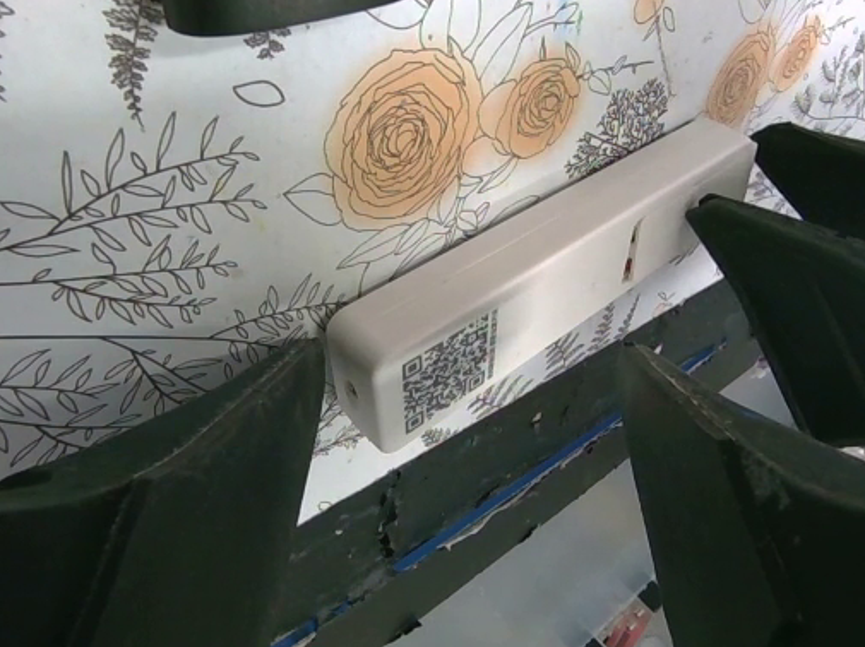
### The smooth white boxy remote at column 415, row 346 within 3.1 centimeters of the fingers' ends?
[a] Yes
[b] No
a

